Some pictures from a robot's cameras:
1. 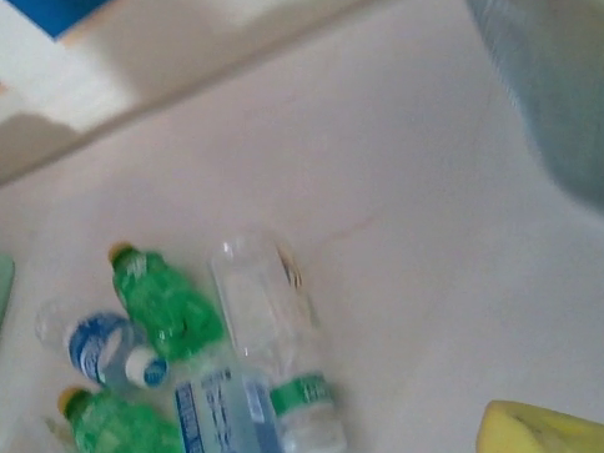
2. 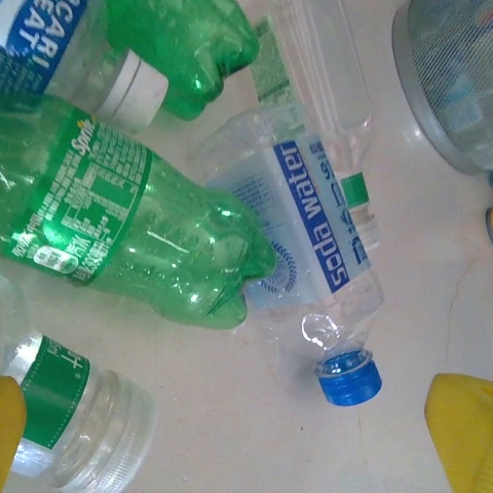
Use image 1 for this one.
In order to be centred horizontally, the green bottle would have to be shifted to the right.
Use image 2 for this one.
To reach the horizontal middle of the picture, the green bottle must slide right.
